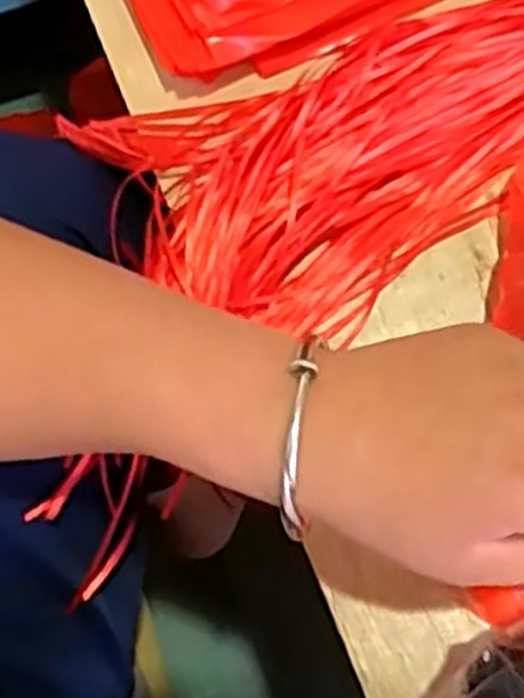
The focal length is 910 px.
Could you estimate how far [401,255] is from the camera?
41.2 centimetres

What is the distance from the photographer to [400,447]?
274 mm

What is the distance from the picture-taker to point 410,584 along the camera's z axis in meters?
0.379

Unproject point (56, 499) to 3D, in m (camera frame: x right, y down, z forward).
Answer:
(-0.088, 0.065, 0.416)

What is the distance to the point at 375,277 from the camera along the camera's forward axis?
410 mm

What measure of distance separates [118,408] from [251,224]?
0.140 metres

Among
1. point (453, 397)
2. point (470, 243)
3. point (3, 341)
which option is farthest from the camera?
point (470, 243)

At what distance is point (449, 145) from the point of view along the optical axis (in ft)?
1.375

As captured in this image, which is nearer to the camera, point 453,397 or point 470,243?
point 453,397

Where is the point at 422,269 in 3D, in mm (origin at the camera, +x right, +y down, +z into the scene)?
(75, -37, 413)

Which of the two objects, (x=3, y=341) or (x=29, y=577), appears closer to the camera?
(x=3, y=341)

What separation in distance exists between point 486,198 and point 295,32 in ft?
0.399

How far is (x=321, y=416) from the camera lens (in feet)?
0.931

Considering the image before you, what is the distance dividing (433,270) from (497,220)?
40 mm

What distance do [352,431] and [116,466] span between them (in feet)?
0.557

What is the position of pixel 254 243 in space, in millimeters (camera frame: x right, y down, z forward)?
(-2, -48, 414)

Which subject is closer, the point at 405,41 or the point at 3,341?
the point at 3,341

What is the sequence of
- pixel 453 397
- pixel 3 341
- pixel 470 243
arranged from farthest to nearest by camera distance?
pixel 470 243
pixel 3 341
pixel 453 397

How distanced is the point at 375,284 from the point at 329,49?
0.125m

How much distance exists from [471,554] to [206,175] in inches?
8.86

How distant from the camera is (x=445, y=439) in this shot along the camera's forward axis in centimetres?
27.0

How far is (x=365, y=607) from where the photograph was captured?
378mm

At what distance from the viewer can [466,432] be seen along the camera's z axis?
10.60 inches
